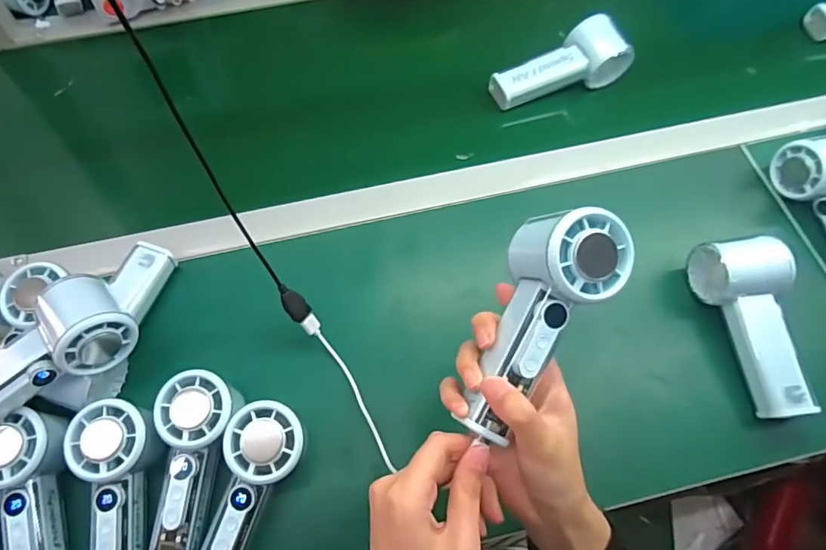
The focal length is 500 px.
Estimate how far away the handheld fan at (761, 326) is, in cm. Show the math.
Edge pixels: (736, 240), (766, 419)
Actual size: about 15.4 cm
Size in pixels = sqrt((766 - 736)^2 + (419 - 240)^2) = 181 px
Distance = focal length * actual size / size in pixels = 500 * 15.4 / 181 = 42.5 cm
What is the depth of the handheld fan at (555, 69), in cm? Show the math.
Edge pixels: (501, 109), (623, 36)
Actual size: about 15.8 cm
Size in pixels = sqrt((623 - 501)^2 + (109 - 36)^2) = 142 px
Distance = focal length * actual size / size in pixels = 500 * 15.8 / 142 = 55.6 cm
